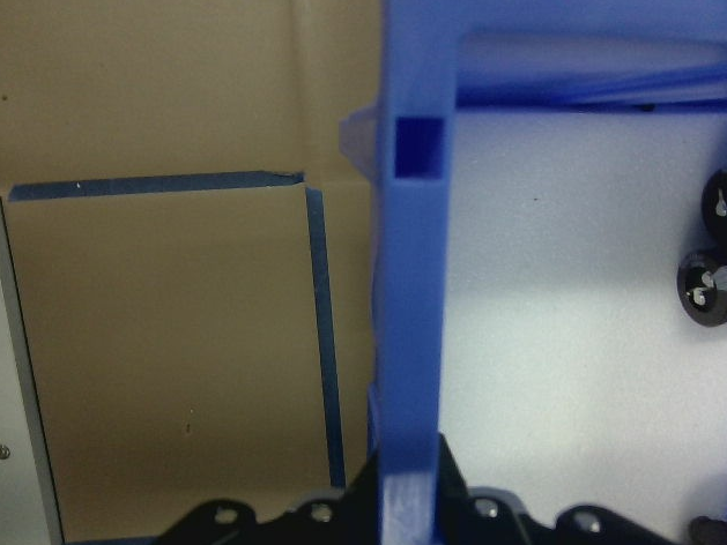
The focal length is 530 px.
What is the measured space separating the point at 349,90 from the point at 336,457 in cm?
23.7

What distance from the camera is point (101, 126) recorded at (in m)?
0.321

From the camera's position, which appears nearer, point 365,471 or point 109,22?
point 365,471

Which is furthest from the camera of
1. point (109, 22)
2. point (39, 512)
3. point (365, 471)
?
point (39, 512)

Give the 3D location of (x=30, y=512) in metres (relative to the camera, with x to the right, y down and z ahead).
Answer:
(-0.224, 0.162, 0.361)

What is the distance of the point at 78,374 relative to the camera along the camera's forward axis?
1.138 ft

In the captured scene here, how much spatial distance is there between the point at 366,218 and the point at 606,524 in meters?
0.248

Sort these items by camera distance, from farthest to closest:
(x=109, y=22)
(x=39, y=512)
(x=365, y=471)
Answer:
(x=39, y=512), (x=109, y=22), (x=365, y=471)

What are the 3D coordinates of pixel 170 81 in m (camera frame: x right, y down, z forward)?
(-0.114, -0.113, 0.318)

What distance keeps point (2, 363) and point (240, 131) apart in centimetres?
21.2

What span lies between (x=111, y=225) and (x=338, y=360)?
16.4cm

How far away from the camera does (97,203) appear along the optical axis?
0.329 meters

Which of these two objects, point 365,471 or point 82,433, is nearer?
point 365,471

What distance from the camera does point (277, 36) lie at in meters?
0.315

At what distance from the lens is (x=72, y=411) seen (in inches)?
13.82

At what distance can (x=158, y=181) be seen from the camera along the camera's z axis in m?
0.327

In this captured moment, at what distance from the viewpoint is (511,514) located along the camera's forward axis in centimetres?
11.0

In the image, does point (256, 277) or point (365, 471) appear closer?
point (365, 471)

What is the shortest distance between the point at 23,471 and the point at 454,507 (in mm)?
351

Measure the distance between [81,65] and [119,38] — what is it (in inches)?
1.09

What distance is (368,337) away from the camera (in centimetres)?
34.5

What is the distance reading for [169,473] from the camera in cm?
35.9

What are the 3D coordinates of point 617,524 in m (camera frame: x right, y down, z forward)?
(0.049, 0.049, 0.103)
